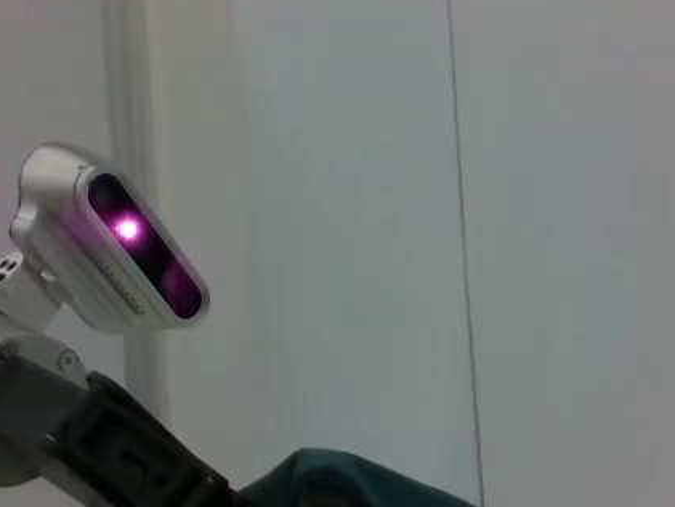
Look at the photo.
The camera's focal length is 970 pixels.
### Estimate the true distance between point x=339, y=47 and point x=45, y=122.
The distance is about 71.4 cm.

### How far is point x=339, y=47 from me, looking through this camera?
Roughly 83.7 cm.

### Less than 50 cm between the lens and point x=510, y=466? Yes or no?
no

